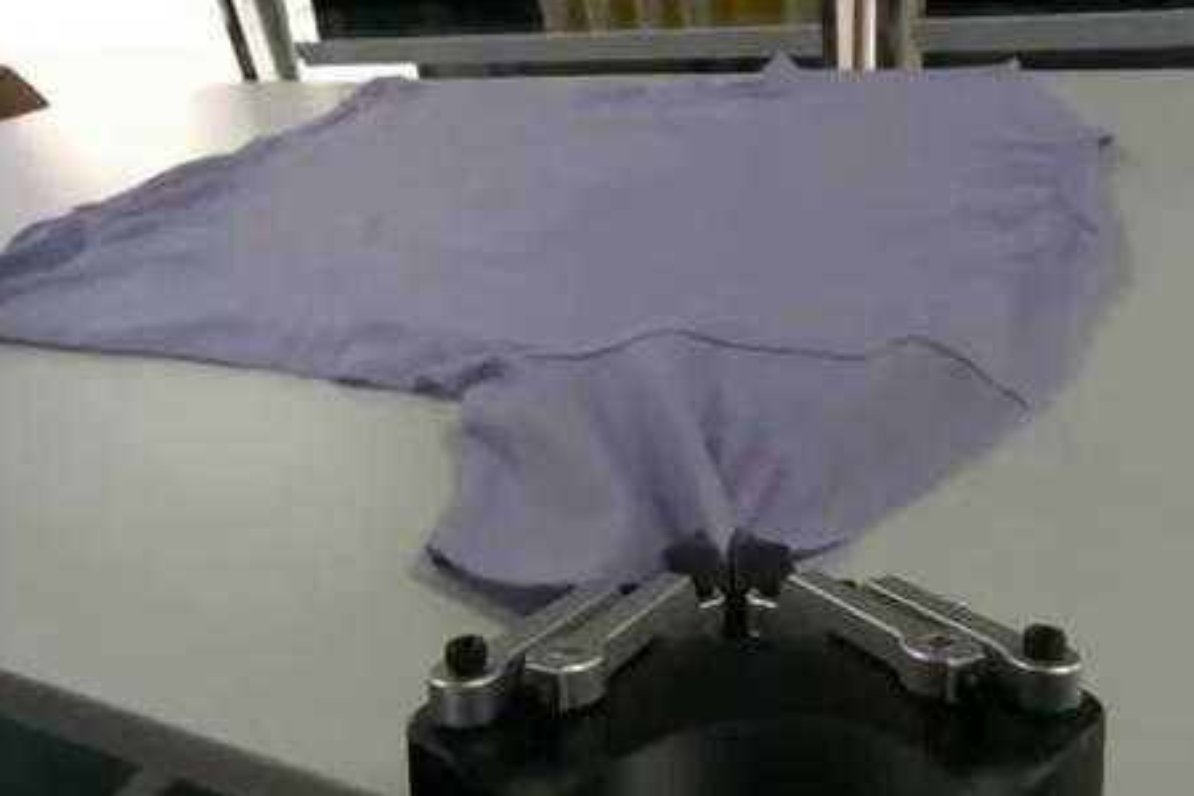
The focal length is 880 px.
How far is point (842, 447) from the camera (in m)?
0.278
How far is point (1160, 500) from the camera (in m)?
0.250
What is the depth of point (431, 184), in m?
0.541
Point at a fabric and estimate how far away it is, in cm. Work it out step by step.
Location: (738, 287)
Opposite edges: (37, 344), (1093, 315)
Span in pixels = √((1093 - 37)² + (344 - 315)²) = 1056 px
Physical span ≈ 46.0 cm
Depth = focal length · physical span / span in pixels = 880 · 46.0 / 1056 = 38.3 cm
